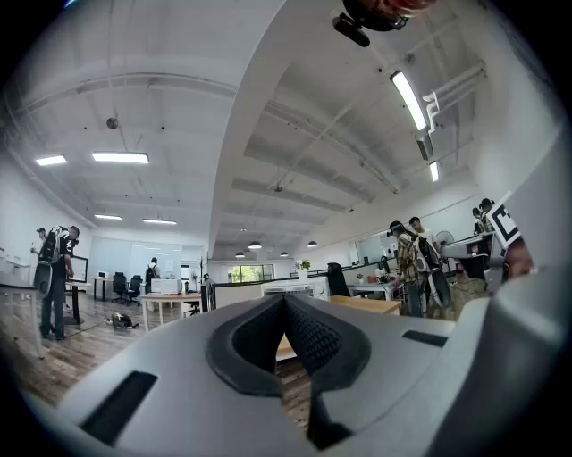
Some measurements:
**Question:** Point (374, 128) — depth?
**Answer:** around 2.04 m

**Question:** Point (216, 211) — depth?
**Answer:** around 2.15 m

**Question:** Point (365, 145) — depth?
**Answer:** around 2.47 m

